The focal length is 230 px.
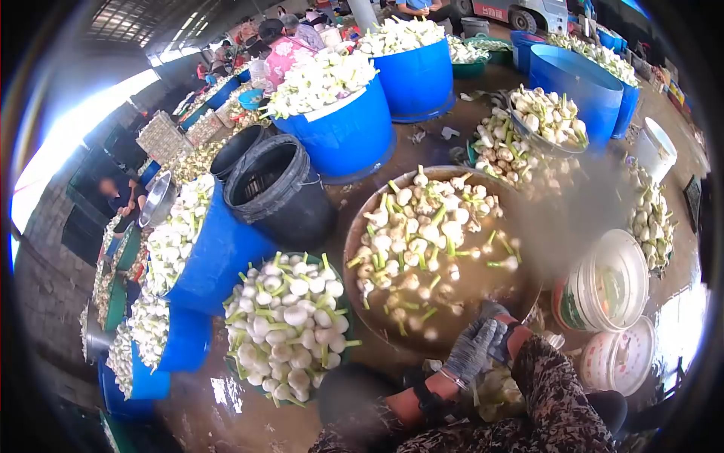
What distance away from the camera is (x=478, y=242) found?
2.241 feet

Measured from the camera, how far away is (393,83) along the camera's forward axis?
96.5cm

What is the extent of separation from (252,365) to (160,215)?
2.088 ft

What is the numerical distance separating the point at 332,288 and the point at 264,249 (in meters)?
0.38

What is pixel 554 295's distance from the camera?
1.858ft

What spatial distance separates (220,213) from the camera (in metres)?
0.73

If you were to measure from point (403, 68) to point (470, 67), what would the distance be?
930 mm

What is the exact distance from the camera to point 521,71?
1.28 meters

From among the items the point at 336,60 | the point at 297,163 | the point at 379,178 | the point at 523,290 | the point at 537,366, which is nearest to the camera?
the point at 537,366

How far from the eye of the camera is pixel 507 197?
26.75 inches

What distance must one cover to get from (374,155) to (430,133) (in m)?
0.35

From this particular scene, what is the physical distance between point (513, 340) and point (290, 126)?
1.04 metres

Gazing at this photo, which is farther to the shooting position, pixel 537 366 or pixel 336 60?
pixel 336 60

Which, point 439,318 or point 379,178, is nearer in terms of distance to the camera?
point 439,318

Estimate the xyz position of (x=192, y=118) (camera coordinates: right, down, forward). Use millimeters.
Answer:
(-2560, -1693, 2462)

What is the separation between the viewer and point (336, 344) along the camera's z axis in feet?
2.03

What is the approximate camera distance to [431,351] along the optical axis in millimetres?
574

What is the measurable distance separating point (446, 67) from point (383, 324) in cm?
128.6

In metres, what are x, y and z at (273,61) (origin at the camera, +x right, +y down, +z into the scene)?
(-0.526, -0.986, 1.011)

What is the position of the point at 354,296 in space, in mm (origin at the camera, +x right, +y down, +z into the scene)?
(-27, 192, 663)

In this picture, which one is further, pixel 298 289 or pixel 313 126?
pixel 313 126

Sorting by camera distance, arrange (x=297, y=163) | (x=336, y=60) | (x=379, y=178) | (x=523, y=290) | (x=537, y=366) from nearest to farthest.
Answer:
1. (x=537, y=366)
2. (x=523, y=290)
3. (x=297, y=163)
4. (x=336, y=60)
5. (x=379, y=178)

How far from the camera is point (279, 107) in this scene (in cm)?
86.5
